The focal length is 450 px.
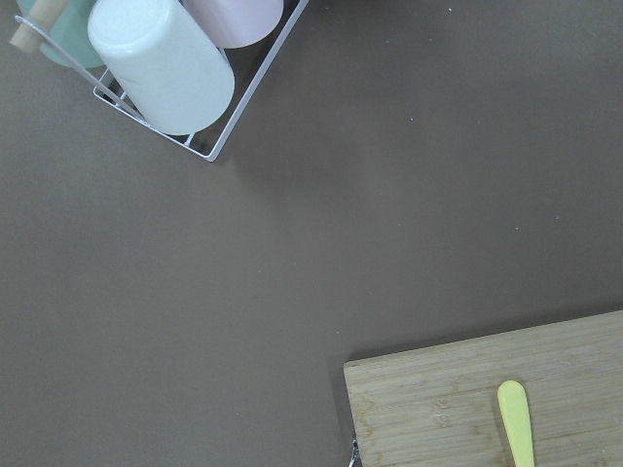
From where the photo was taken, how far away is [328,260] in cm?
40.6

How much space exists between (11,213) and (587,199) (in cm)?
53.0

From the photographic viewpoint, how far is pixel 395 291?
1.308 ft

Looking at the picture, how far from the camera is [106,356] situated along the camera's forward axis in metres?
0.41

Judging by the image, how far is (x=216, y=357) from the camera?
405 millimetres

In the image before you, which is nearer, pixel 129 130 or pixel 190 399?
pixel 190 399

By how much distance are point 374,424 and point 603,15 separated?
0.42 metres

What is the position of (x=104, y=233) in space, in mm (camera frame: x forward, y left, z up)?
(424, 194, 2)

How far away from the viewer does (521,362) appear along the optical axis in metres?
0.37

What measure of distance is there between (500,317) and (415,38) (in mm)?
265

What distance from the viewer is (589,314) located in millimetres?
385

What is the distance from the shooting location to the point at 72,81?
1.450 ft

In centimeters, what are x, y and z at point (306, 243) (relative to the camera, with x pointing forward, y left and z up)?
(40.9, 0.5, -0.7)

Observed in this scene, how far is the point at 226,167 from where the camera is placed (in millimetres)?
422

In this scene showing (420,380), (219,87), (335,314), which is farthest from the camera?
(335,314)

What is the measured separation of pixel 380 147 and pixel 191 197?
0.18m

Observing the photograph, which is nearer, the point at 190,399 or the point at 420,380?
the point at 420,380

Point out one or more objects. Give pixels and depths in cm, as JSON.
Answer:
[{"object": "cup rack", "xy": [211, 156], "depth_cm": 41.7}]
